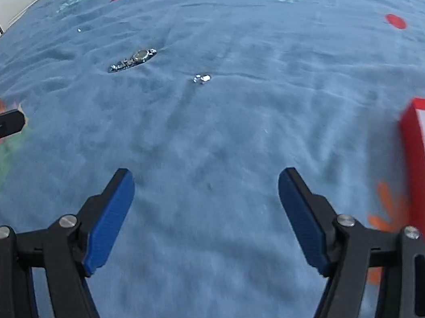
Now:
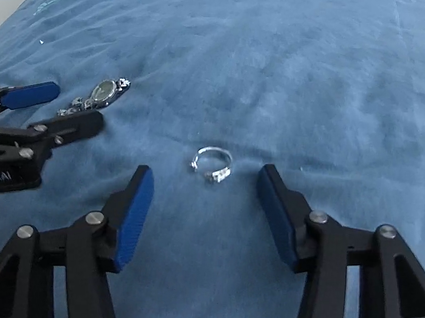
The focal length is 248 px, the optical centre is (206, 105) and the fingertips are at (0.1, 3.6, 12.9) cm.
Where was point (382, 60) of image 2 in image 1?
[297, 38]
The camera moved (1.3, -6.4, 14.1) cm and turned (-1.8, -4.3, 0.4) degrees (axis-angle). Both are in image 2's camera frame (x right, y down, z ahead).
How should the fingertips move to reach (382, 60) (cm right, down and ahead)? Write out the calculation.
Same point in image 1: (297, 38)
Lens distortion: too large to triangulate
Depth ~ 14.1 cm
Right of the camera ~ 12.5 cm
Down from the camera ~ -3.2 cm
From the fingertips = (right, down, depth) - fingertips = (12.5, -3.2, 14.1) - (0.1, 3.6, 12.9) = (12.4, -6.8, 1.2) cm
Between the fingers? no
